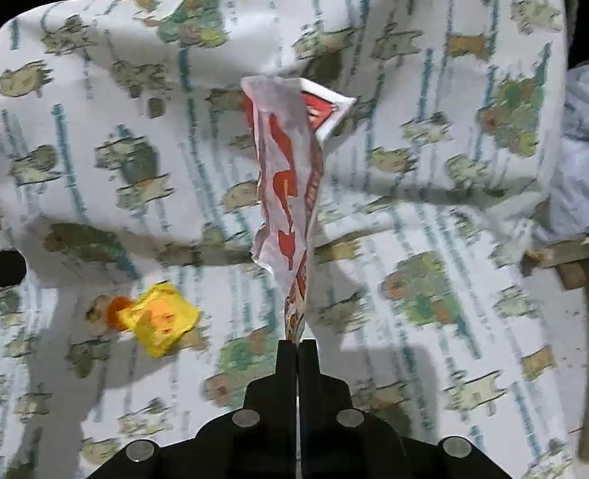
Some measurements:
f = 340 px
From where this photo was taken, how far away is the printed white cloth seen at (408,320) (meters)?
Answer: 0.260m
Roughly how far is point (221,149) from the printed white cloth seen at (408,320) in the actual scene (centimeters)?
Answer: 20.6cm
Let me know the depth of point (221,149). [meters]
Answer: 0.271m
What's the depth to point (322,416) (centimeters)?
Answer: 7.9cm
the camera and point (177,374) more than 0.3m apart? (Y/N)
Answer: N
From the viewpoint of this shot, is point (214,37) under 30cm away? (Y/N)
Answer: Y
